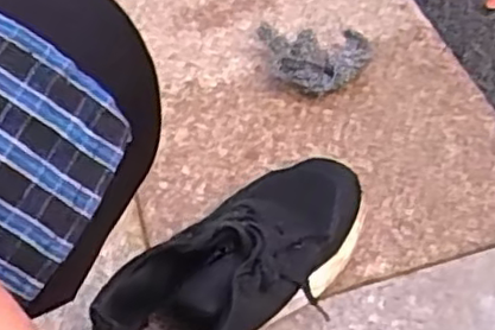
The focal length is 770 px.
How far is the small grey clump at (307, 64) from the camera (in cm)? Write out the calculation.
Edge pixels: (259, 41), (372, 48)
Actual span ≈ 10.2 cm
Apparent span = sqrt((372 - 259)^2 + (48 - 41)^2) = 113 px
Depth = focal length * actual span / apparent span = 770 * 10.2 / 113 = 69.5 cm
